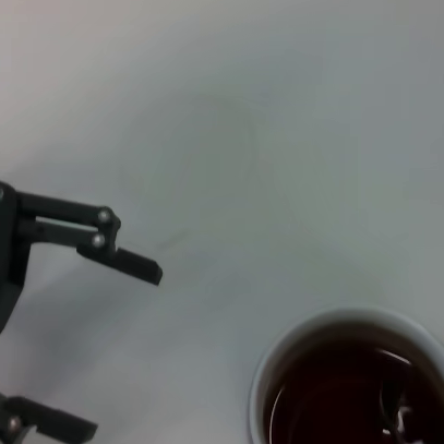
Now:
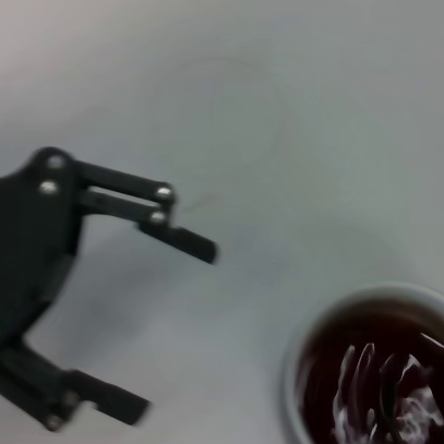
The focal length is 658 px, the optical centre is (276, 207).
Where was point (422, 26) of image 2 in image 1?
[399, 49]
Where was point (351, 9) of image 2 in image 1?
[329, 36]
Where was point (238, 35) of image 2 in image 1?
[219, 67]
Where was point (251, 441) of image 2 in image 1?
out of view
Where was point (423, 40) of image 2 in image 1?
[401, 63]
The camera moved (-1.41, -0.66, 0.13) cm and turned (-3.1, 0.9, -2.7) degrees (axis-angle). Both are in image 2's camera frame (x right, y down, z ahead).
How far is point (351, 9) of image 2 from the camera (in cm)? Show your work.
Same point in image 1: (329, 36)
Lens distortion: small
Without the rotation = (329, 36) rotated by (3.1, -0.9, 2.7) degrees = (328, 0)
Parallax in x = 328 - 351 = -23 px
Pixels from centre = 328 - 276 = 52 px
Depth = (focal length × move right - pixels from centre × move ahead) / parallax = (658 × (-1.41) - 52 × 0.13) / (-23) = (-927.78 - 6.76) / (-23) = -934.54 / (-23) = 40.6 cm
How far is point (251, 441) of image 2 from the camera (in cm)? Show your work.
Same point in image 1: out of view, so can't triangulate
Depth by eye ≈ 32.1 cm
